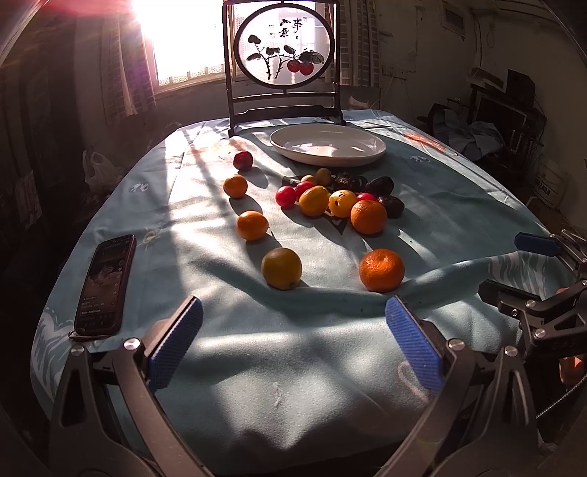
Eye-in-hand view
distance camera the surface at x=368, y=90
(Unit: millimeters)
Somewhere near 1155 mm.
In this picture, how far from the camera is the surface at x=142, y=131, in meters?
Roughly 1.071 m.
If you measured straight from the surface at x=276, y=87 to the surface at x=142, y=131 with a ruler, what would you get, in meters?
Best guess: 1.018 m.
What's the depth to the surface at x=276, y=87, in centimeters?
Estimated at 59.9 cm.
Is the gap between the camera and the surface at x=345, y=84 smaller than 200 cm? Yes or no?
yes
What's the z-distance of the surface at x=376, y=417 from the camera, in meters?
0.108 m or so.
